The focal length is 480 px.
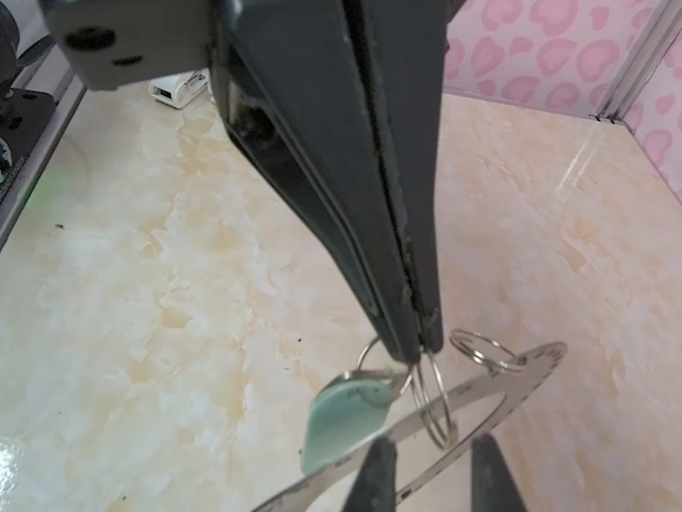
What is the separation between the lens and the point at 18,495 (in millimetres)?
301

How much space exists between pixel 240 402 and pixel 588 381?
0.277 metres

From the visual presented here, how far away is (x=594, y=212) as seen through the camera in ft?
1.740

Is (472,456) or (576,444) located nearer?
(472,456)

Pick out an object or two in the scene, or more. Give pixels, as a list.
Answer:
- pale mint green key (348, 420)

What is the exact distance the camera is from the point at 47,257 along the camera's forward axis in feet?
1.261

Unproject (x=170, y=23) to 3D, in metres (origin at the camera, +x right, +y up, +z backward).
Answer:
(-0.030, 0.039, -0.089)

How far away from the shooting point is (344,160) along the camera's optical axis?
9.4 centimetres

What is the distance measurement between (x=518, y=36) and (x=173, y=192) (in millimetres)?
523

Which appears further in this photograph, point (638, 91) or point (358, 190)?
point (638, 91)

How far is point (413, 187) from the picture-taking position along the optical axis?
3.93 inches

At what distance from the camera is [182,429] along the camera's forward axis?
1.081 feet

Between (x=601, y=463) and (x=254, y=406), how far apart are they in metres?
0.255

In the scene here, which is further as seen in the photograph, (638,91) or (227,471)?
(638,91)

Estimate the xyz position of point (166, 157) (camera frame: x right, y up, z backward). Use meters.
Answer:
(-0.152, 0.086, -0.461)

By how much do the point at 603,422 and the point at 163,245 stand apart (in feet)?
1.217

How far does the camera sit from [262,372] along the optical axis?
0.357m

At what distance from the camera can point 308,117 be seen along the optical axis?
0.294ft
